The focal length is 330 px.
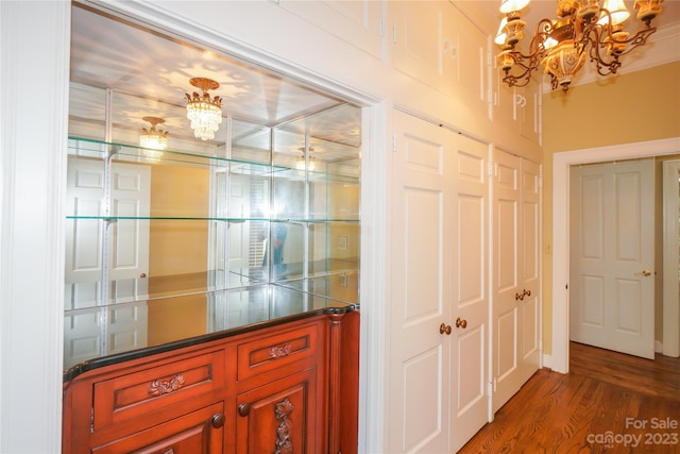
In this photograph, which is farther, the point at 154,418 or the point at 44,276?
the point at 154,418

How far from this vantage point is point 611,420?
7.87ft

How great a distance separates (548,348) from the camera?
326cm

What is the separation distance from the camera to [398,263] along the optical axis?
162cm

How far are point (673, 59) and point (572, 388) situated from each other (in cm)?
284

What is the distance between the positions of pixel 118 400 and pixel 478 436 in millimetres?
2197

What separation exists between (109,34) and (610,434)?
11.9 feet

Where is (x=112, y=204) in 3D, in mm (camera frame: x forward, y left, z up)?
(1656, 1153, 113)

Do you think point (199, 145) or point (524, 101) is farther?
point (524, 101)

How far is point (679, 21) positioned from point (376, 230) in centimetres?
307

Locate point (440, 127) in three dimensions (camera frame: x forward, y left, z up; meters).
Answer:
(1.86, -0.57, 0.57)

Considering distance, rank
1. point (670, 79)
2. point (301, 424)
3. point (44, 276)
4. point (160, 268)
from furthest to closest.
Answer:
point (670, 79) > point (160, 268) > point (301, 424) > point (44, 276)

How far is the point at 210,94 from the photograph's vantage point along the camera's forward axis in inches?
72.6

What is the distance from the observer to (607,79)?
2951mm

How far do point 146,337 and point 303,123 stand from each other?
1.60m

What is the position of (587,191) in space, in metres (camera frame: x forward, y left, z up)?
(3.92, -2.95, 0.42)

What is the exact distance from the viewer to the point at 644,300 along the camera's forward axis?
351 cm

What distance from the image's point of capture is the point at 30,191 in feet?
2.41

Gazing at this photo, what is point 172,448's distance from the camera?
43.7 inches

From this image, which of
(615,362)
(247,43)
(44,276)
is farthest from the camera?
(615,362)

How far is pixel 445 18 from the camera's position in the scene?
1894 millimetres

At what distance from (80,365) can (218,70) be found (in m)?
1.35

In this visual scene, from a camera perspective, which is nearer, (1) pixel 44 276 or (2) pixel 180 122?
(1) pixel 44 276
